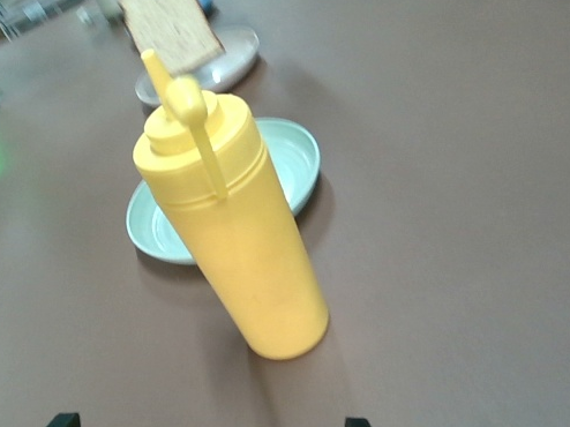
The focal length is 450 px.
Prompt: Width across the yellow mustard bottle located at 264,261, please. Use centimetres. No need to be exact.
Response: about 6 centimetres

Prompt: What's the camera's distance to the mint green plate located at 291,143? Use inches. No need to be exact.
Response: about 18 inches

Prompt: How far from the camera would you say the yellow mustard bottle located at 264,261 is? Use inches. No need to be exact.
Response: about 9 inches

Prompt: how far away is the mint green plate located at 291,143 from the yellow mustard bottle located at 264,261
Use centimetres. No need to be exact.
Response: about 25 centimetres

